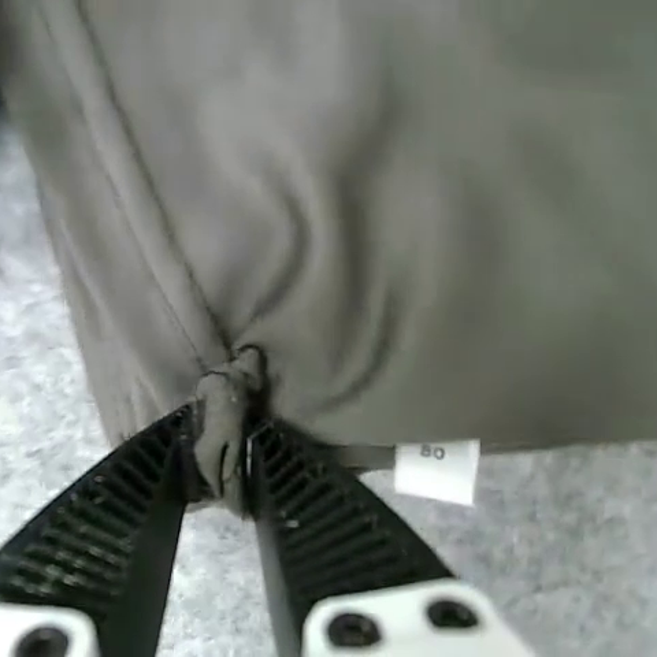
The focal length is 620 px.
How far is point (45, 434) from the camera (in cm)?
14.1
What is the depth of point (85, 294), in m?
0.127
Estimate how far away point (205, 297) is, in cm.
12.5
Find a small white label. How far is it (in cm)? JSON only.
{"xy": [435, 471], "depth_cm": 13.8}
